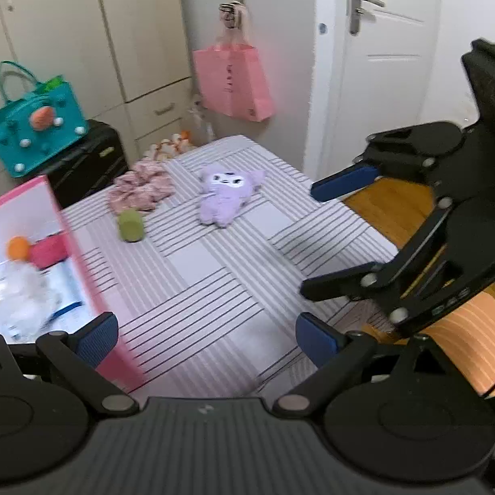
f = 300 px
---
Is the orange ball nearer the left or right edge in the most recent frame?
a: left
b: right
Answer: a
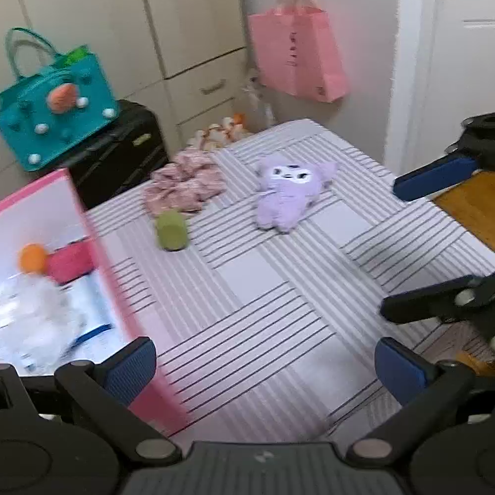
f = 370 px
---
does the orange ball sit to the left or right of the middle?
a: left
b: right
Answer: a
